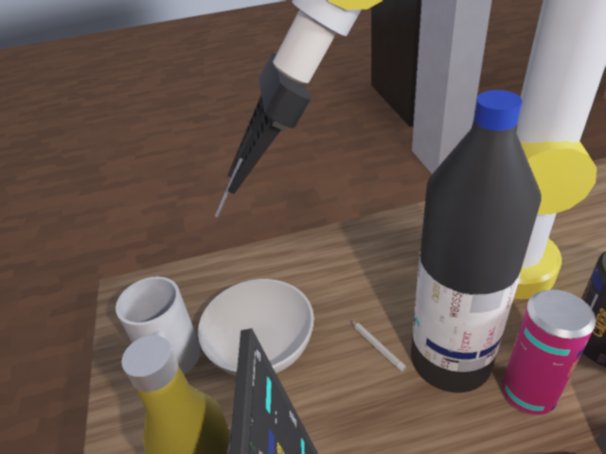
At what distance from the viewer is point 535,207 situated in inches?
14.37

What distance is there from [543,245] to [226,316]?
38.5cm

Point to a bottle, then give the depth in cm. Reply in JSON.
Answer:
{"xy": [472, 248], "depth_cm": 37.6}

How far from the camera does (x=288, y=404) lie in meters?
0.365

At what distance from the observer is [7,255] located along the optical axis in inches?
80.09

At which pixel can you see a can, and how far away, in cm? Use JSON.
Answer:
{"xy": [546, 350], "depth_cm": 41.5}

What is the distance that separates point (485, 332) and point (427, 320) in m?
0.052

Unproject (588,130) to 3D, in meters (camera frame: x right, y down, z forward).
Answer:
(1.400, -0.476, 2.370)

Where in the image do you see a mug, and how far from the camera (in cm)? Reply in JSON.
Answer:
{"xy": [169, 325], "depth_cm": 50.4}

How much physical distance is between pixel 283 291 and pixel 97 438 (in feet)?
0.828

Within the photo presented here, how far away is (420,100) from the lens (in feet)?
7.009

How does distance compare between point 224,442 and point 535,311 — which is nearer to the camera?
point 224,442

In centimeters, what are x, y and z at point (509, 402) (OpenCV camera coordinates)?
(21.0, 17.8, 49.0)

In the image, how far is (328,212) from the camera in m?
2.064

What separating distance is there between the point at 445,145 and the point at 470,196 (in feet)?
5.885

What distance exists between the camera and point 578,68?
42.5cm

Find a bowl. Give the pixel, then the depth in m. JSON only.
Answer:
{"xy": [261, 312], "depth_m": 0.598}

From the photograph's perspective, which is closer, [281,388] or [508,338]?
[281,388]

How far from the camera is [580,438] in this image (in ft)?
1.515

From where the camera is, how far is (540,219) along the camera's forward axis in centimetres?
53.7
